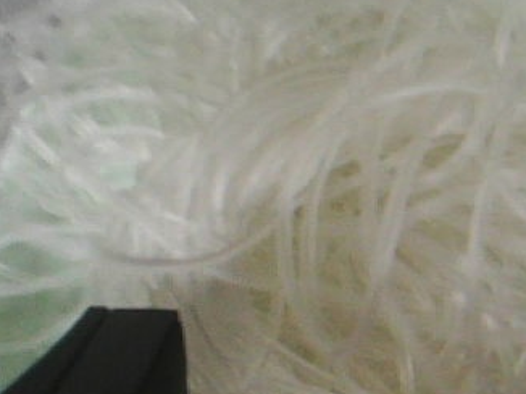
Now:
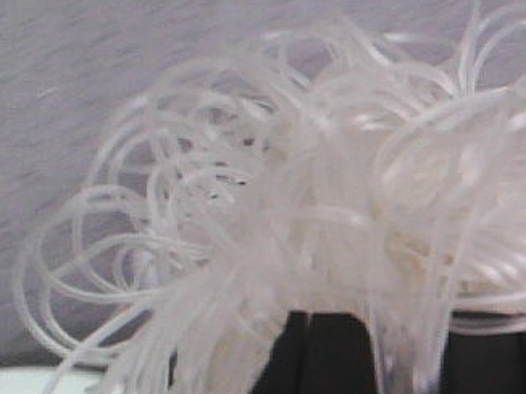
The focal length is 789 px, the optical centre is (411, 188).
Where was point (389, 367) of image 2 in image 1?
moved
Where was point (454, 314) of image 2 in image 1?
moved
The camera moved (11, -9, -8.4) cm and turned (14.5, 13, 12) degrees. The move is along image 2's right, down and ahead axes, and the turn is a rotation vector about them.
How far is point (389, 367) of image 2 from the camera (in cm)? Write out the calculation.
Match in image 1: it moved, so can't triangulate
Estimated depth ≈ 10.8 cm
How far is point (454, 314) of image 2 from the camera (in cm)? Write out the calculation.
Match in image 1: it moved, so can't triangulate
Estimated depth ≈ 11.5 cm
